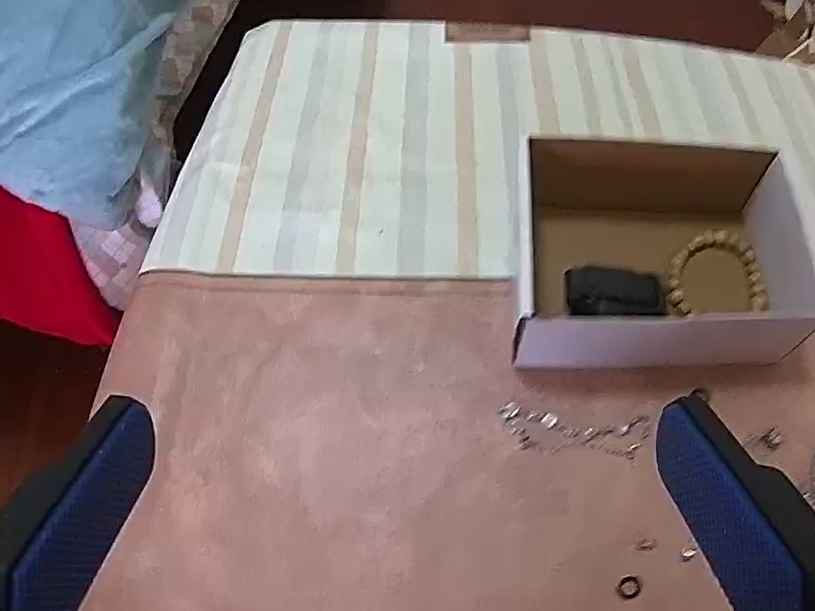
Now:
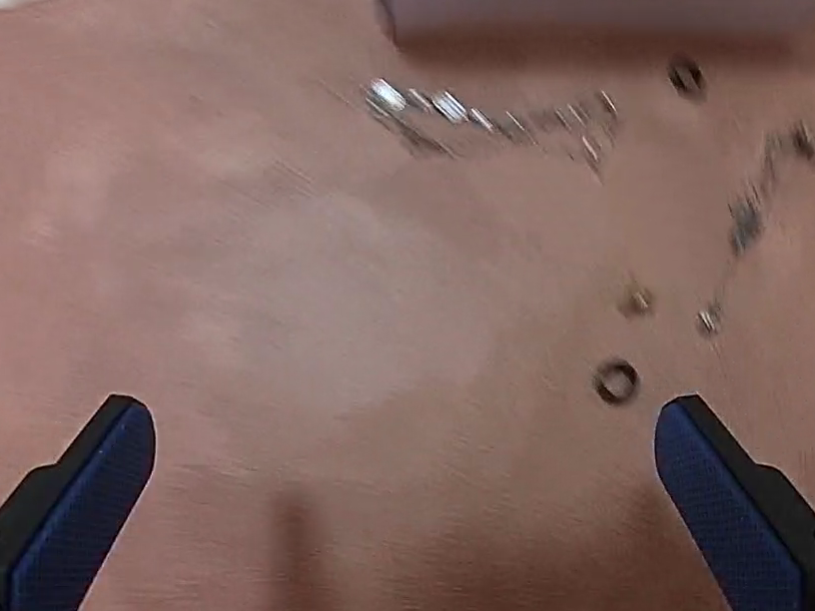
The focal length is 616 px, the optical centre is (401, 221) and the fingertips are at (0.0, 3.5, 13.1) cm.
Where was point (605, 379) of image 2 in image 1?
[621, 585]
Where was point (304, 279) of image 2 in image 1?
[446, 521]
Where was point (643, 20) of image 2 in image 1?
[679, 361]
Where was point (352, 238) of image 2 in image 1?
[477, 497]
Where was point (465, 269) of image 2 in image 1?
[544, 521]
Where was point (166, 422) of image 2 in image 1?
[352, 600]
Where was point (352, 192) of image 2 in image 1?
[479, 467]
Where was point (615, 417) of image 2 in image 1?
[625, 606]
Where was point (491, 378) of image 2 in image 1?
[553, 584]
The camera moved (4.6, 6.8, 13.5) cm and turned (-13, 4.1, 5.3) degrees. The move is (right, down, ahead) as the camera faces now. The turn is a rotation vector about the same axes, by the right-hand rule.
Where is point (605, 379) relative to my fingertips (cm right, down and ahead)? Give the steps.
Match in image 1: (621, 585)
Lens distortion: too large to triangulate
Estimated depth ≈ 18.0 cm
Right of the camera ≈ 6.4 cm
Down from the camera ≈ 4.9 cm
Offset = (right, down, depth) - fingertips = (6.4, 4.9, 18.0) - (0.0, 3.5, 13.1) = (6.4, 1.4, 4.9) cm
Is that point where the fingertips would close? no
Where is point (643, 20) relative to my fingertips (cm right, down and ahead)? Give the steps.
Match in image 1: (679, 361)
Lens distortion: too large to triangulate
Estimated depth ≈ 21.6 cm
Right of the camera ≈ 9.3 cm
Down from the camera ≈ -7.8 cm
Offset = (right, down, depth) - fingertips = (9.3, -7.8, 21.6) - (0.0, 3.5, 13.1) = (9.3, -11.3, 8.5) cm
Is that point where the fingertips would close? no
